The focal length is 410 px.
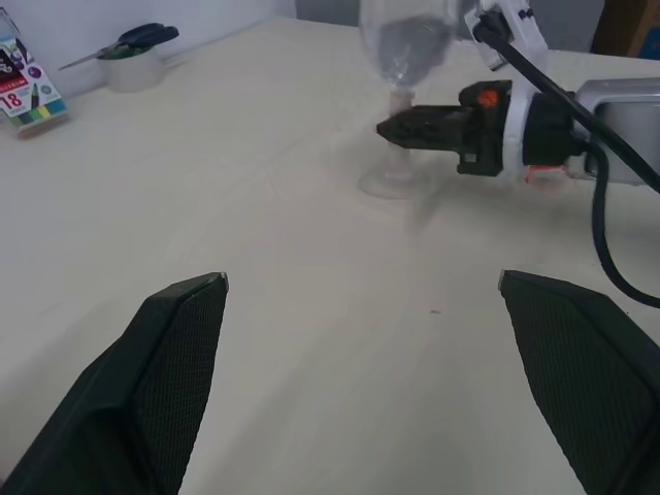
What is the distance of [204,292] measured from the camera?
0.089 meters

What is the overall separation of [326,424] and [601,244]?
0.634 feet

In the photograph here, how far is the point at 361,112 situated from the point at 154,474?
0.455m

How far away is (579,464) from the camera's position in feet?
0.235

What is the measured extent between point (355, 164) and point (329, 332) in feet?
0.632

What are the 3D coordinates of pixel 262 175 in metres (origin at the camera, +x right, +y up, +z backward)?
(-0.065, 0.070, -0.390)

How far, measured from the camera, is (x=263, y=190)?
37.2 centimetres

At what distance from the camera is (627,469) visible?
0.061 m

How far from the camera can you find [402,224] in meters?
0.321

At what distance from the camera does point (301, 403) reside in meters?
0.219

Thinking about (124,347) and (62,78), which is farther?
(62,78)

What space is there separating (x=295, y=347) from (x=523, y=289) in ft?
0.567

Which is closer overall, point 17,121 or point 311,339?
point 311,339

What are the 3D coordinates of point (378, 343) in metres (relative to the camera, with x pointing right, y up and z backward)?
(0.029, -0.057, -0.242)

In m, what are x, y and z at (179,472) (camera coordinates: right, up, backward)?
(-0.027, -0.040, -0.072)

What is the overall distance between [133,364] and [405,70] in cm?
27.1

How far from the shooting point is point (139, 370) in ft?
0.201

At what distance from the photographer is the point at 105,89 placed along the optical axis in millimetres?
612

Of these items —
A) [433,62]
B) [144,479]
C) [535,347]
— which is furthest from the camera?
[433,62]

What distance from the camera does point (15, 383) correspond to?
9.54 inches

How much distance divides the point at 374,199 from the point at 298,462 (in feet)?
0.711

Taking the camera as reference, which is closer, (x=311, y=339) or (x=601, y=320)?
(x=601, y=320)

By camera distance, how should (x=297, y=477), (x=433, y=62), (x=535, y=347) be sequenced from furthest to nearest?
(x=433, y=62) → (x=297, y=477) → (x=535, y=347)
